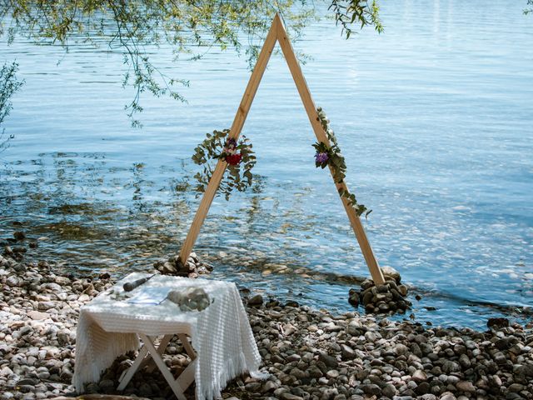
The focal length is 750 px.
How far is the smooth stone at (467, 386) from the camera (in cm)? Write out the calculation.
Endpoints: (456, 385), (475, 388)
True size ≈ 11.5 cm
Size in the image = √((475 - 456)² + (388 - 385)²) = 19 px
Distance = focal length · true size / size in the image = 750 · 11.5 / 19 = 453.9 cm
